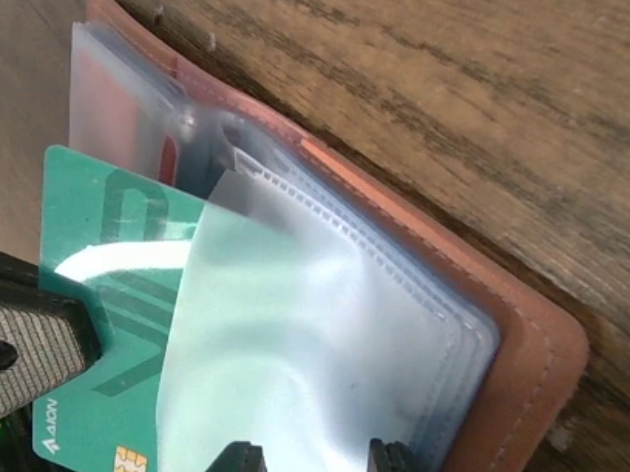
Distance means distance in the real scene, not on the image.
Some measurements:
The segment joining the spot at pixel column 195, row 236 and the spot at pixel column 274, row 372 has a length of 29 mm.
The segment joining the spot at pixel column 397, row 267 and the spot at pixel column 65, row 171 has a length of 68 mm.
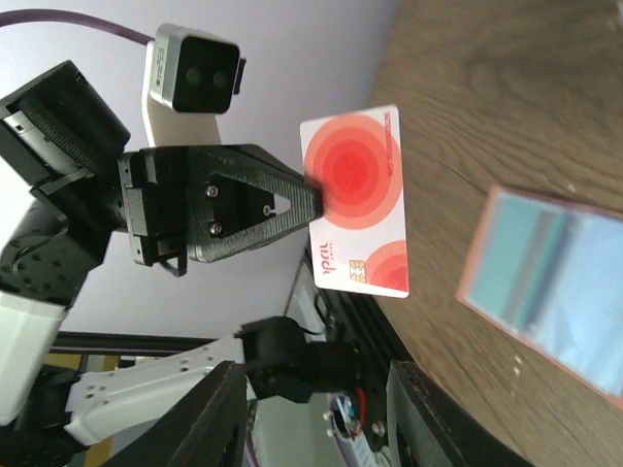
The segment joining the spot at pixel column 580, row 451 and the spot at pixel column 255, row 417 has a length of 828 mm.
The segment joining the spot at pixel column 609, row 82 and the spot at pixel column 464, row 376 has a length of 244 mm.
